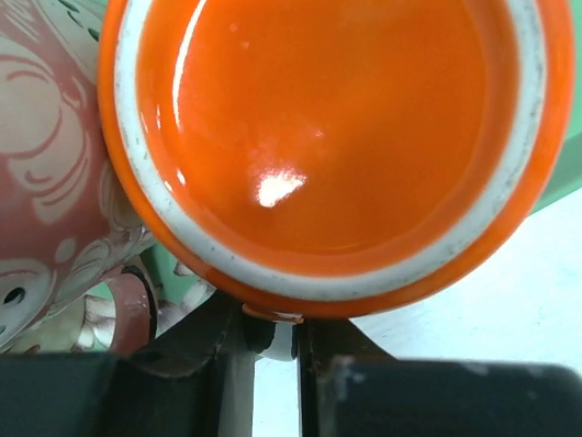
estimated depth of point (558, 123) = 7.3cm.
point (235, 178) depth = 8.9cm.
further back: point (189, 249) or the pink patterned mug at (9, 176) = Point (189, 249).
